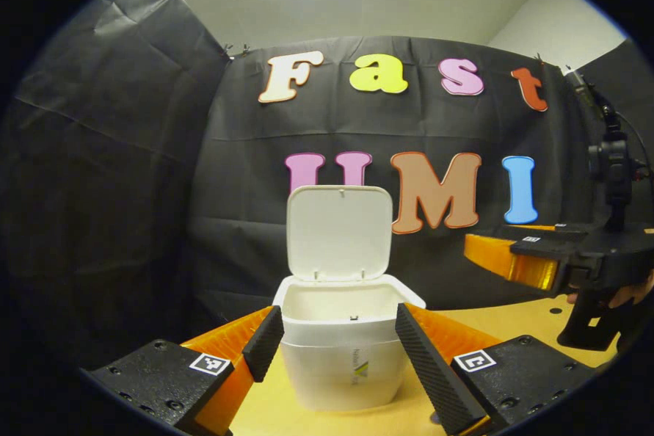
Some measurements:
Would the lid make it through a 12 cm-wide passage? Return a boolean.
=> false
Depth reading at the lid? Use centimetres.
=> 40.9
